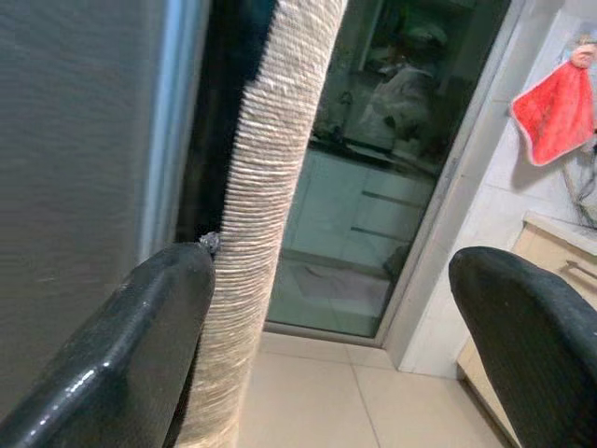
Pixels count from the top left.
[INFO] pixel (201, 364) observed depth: 12 centimeters
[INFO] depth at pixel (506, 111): 101 centimeters
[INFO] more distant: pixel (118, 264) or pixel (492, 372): pixel (118, 264)
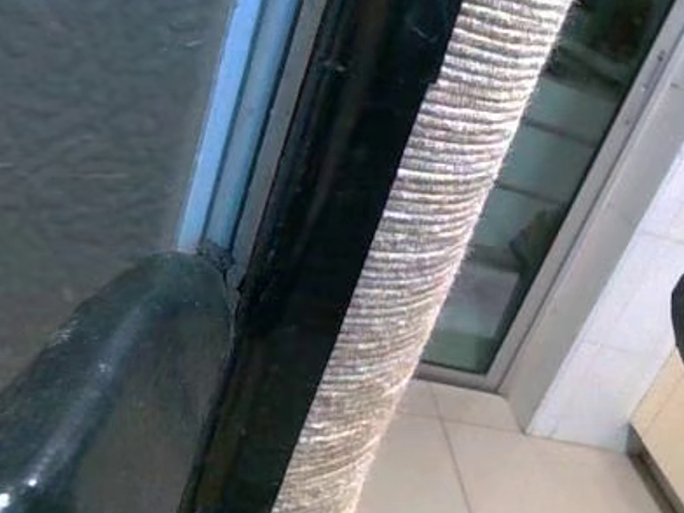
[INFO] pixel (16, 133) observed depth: 9 centimeters
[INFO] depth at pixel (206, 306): 9 centimeters
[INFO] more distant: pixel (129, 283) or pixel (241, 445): pixel (241, 445)
